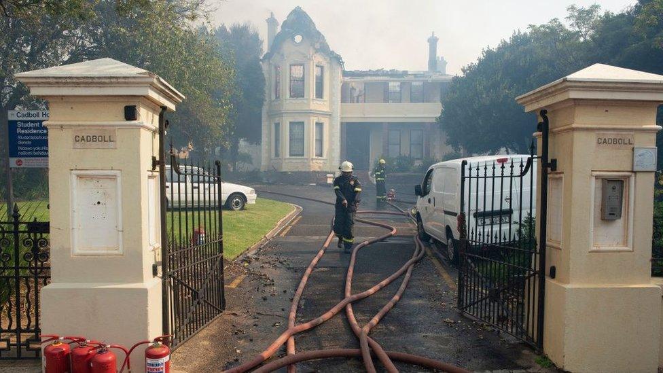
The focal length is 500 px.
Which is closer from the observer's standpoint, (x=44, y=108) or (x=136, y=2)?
(x=136, y=2)

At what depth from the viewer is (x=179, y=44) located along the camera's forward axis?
20.4m

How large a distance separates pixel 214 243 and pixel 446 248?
6094 millimetres

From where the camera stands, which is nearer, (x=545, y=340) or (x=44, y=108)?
(x=545, y=340)

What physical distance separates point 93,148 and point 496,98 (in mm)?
27650

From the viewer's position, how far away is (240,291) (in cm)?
782

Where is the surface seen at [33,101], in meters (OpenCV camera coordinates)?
(-10.41, -2.97, 17.38)

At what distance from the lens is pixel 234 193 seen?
17.4 meters

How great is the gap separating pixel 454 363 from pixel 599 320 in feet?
4.67

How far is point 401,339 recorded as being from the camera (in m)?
5.63

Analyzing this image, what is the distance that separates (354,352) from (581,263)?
7.59ft

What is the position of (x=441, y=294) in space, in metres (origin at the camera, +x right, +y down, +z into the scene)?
(1.69, 1.67, 7.68)

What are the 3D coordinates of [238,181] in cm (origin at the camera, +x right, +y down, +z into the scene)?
(-630, -32, 3356)

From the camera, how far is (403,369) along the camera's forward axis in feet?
15.5

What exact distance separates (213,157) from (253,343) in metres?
35.8

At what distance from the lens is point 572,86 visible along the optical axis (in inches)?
178

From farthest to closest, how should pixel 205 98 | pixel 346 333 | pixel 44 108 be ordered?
pixel 205 98 → pixel 44 108 → pixel 346 333

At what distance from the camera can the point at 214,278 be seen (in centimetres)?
643

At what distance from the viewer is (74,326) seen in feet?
14.6

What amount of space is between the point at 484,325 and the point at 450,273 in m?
3.01

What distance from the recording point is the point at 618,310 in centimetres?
470

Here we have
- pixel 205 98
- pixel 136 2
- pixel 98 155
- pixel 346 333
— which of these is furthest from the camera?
pixel 205 98

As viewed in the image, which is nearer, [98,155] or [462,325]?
[98,155]
